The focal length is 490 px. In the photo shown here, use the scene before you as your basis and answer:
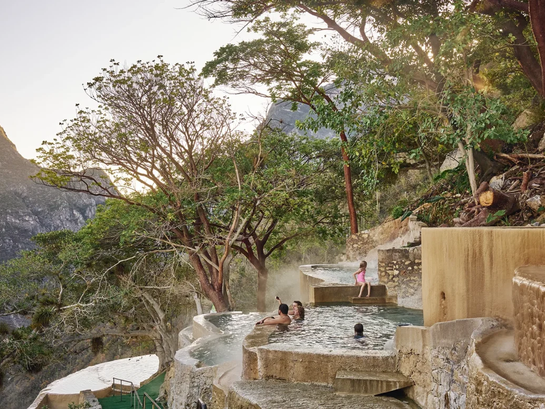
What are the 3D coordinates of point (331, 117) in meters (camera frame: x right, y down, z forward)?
(1.81, -2.68, 14.93)

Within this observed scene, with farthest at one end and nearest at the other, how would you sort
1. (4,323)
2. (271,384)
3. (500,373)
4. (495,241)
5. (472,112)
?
(4,323)
(472,112)
(271,384)
(495,241)
(500,373)

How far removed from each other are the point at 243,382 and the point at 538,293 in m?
3.91

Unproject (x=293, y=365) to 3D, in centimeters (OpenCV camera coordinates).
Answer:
(29, 216, 654)

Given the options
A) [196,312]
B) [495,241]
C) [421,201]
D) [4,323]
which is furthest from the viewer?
[196,312]

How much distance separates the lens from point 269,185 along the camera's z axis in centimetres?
1682

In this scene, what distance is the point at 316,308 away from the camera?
10.5 metres

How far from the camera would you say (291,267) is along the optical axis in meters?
38.4

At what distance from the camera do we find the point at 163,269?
2196 cm

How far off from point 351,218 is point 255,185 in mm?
4275

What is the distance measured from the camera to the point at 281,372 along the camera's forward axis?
666 centimetres

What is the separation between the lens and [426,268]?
6.06m

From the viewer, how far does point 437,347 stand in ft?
18.6

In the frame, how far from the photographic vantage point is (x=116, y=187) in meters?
18.2

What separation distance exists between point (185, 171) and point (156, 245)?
358 centimetres

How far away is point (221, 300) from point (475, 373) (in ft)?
45.6

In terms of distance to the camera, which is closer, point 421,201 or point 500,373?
point 500,373

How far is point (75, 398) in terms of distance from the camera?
2021 cm

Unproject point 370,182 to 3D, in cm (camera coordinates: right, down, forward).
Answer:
(293, -65, 1443)

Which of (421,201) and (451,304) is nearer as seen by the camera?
(451,304)

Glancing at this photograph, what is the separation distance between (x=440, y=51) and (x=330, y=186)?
983 centimetres

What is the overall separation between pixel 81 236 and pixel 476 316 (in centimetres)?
1858

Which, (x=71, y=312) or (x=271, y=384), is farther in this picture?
(x=71, y=312)
